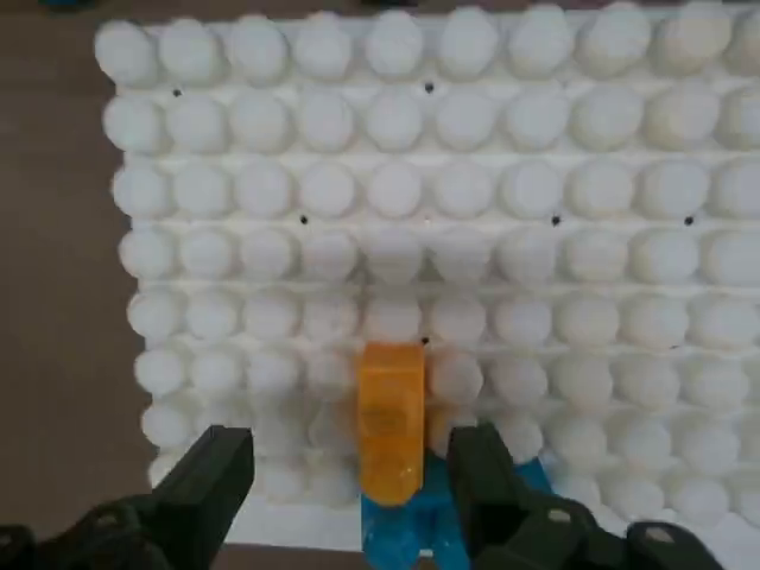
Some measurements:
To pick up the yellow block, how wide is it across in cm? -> 3.1
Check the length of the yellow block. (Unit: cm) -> 7.4
